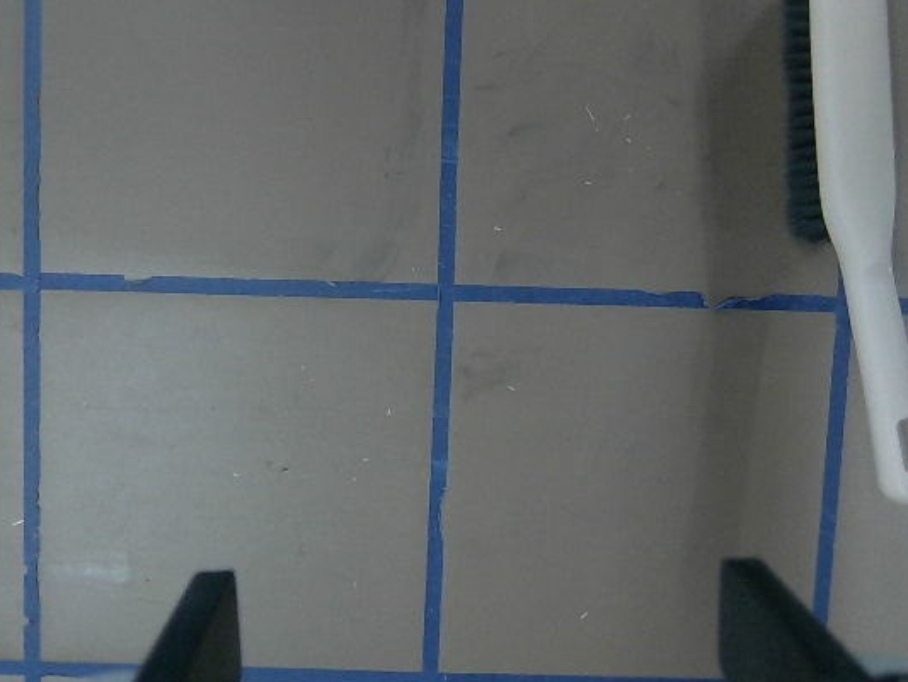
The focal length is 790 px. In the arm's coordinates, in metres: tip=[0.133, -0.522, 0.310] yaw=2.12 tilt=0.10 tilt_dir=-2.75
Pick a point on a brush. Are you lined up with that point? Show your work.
Brush: at (840, 174)
Spot straight below the gripper: (431, 390)
Error right in the image ≈ 0.213 m
Error up in the image ≈ 0.113 m
Image right, in the arm's axes = (cos(yaw), sin(yaw)) = (cos(2.12), sin(2.12)) = (-0.522, 0.853)
Image up, in the arm's axes = (-sin(yaw), cos(yaw)) = (-0.853, -0.522)
Move = error right · image right + error up · image up = 0.213 · (-0.522, 0.853) + 0.113 · (-0.853, -0.522) = (-0.208, 0.123) m
Target = tip + move = (0.133, -0.522) + (-0.208, 0.123) = (-0.075, -0.399) m
Distance to move = √((-0.208)² + 0.123²) = 0.242 m
Lined up (within 0.02 m)? 0.242 ≥ 0.02, so no
